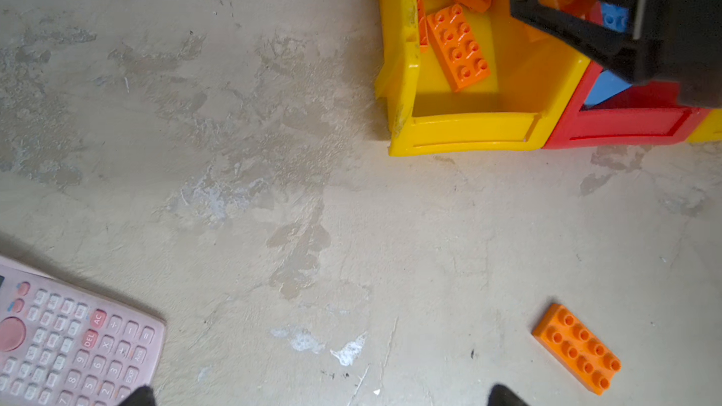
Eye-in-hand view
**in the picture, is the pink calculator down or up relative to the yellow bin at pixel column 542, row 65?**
down

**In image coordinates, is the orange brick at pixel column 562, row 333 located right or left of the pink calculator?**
right

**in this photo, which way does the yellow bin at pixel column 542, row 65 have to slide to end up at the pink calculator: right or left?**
left

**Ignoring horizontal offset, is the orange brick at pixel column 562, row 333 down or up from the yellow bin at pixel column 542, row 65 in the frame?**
down

